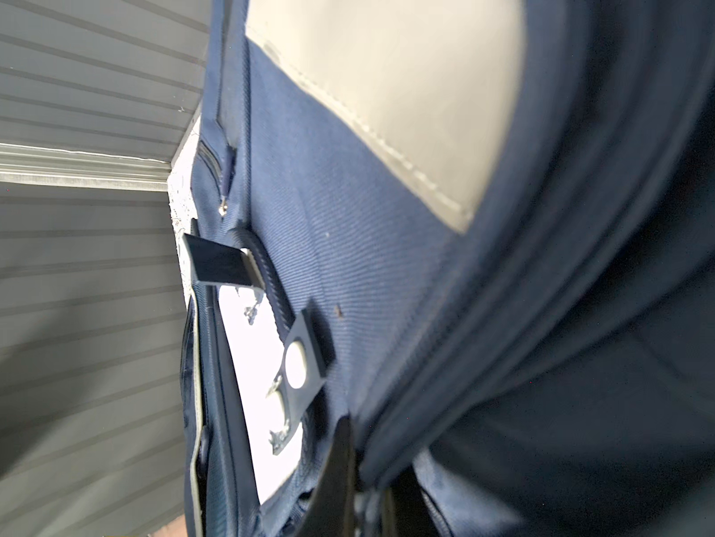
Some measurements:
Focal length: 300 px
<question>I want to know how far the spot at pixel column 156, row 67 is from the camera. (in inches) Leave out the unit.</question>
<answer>16.0</answer>
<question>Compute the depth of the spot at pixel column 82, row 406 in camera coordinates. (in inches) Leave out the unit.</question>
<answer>20.8</answer>
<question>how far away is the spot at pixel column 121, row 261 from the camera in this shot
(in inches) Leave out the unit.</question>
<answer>23.2</answer>
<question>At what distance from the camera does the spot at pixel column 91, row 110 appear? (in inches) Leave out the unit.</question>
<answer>18.0</answer>
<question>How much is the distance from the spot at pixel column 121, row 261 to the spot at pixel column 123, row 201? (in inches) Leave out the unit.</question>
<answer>4.4</answer>
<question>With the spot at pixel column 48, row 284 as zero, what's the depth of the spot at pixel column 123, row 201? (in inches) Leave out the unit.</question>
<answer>3.3</answer>
